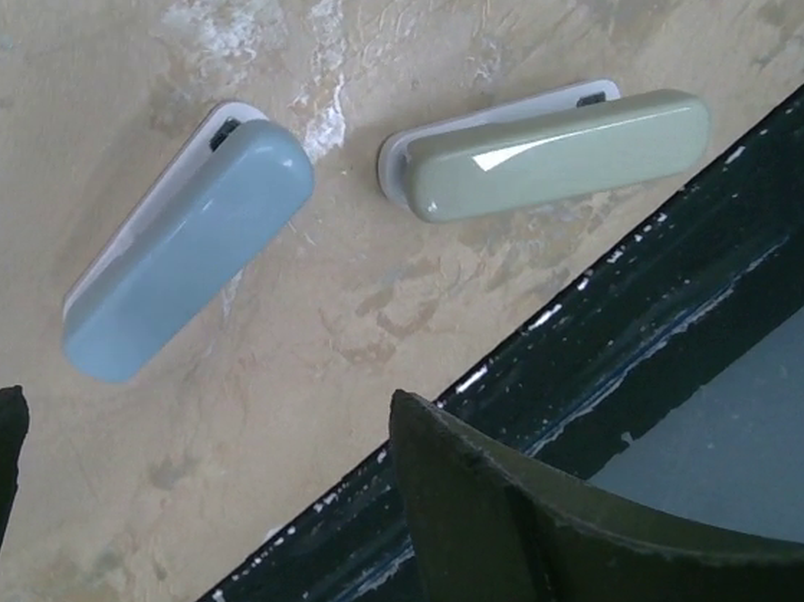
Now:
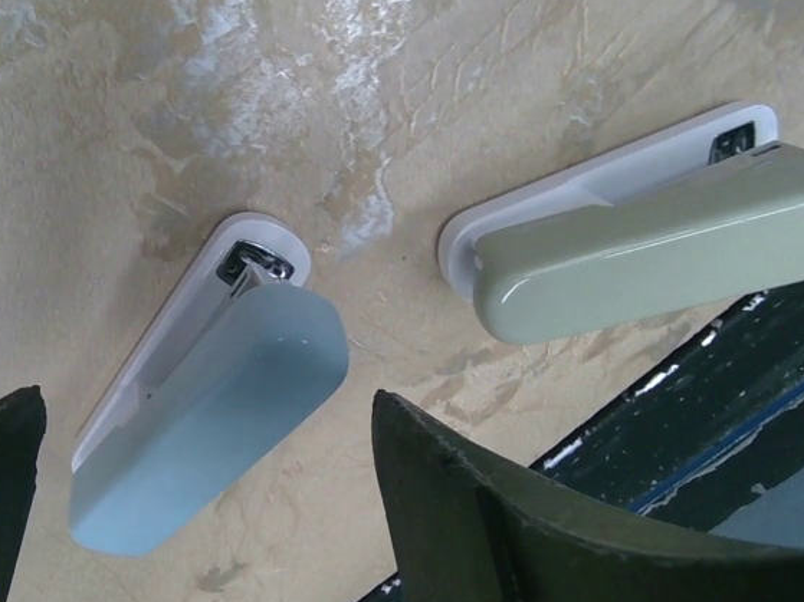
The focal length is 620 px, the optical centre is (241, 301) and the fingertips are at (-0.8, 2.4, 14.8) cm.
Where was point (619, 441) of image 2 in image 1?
[516, 374]
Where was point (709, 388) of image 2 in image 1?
[585, 332]
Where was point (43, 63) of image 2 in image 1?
out of view
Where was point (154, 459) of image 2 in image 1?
[139, 276]
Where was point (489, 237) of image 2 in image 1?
[418, 139]
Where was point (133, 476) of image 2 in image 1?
[119, 291]
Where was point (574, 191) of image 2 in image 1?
[481, 120]
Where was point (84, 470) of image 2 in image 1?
[75, 305]
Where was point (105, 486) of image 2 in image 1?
[96, 301]
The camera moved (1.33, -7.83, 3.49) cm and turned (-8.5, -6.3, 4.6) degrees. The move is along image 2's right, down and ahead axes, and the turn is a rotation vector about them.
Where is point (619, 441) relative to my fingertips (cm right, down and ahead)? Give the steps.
In image 1: (516, 374)
Lens distortion: small
With the camera's turn undone = (516, 374) rotated by (8.5, 6.3, -4.6) degrees = (602, 257)
Shift in y = 257 - 441 = -184 px
Pixels from centre = 257 - 301 = -44 px
Depth = (focal length · move down - pixels from centre · move ahead) / shift = (620 · (-7.83) - (-44) · 3.49) / (-184) = (-4854.6 - (-153.56)) / (-184) = -4701.04 / (-184) = 25.5 cm
Right of the camera ≈ 15.7 cm
Down from the camera ≈ 5.8 cm
From the fingertips = (right, down, depth) - fingertips = (15.7, 5.8, 25.5) - (-0.8, 2.4, 14.8) = (16.5, 3.4, 10.7) cm
Would the fingertips close on that exact spot? no
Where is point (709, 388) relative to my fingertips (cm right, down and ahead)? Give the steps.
In image 1: (585, 332)
Lens distortion: small
With the camera's turn undone = (585, 332) rotated by (8.5, 6.3, -4.6) degrees = (681, 206)
Shift in y = 206 - 388 = -182 px
Pixels from centre = 206 - 301 = -95 px
Depth = (focal length · move down - pixels from centre · move ahead) / shift = (620 · (-7.83) - (-95) · 3.49) / (-182) = (-4854.6 - (-331.55)) / (-182) = -4523.05 / (-182) = 24.9 cm
Right of the camera ≈ 19.1 cm
Down from the camera ≈ 3.5 cm
From the fingertips = (right, down, depth) - fingertips = (19.1, 3.5, 24.9) - (-0.8, 2.4, 14.8) = (19.9, 1.1, 10.1) cm
Would the fingertips close on that exact spot? no
